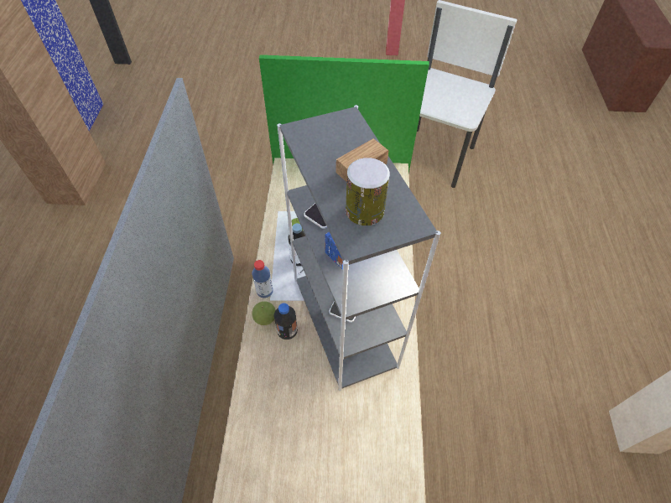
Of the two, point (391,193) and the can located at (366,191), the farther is point (391,193).
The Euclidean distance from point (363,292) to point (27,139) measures 2.2m.
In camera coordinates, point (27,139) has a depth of 2.4m.
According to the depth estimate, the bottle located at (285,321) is 1.4m from the camera.
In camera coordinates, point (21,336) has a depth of 2.3m.
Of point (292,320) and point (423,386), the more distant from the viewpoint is point (423,386).
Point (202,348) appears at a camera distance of 2.1m.
